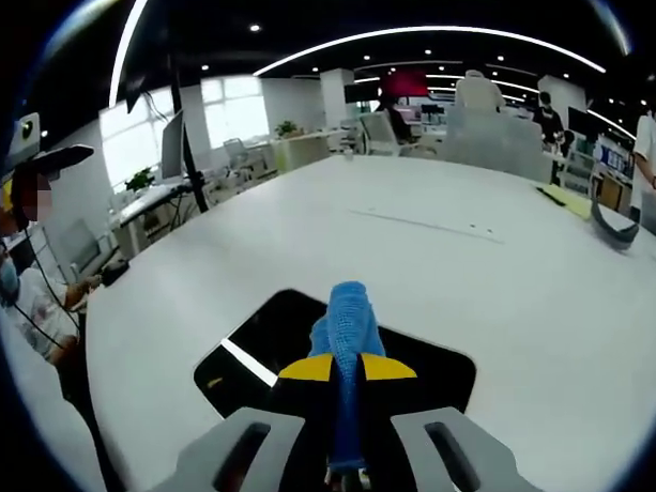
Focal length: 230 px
- d(pixel <318, 88>, pixel <258, 180>) (m): 3.96
- true distance pixel <414, 167> to pixel <227, 189> (m): 4.10
- pixel <414, 167> distance from lens (m): 0.74
- pixel <318, 88> depth estimate (m): 5.69
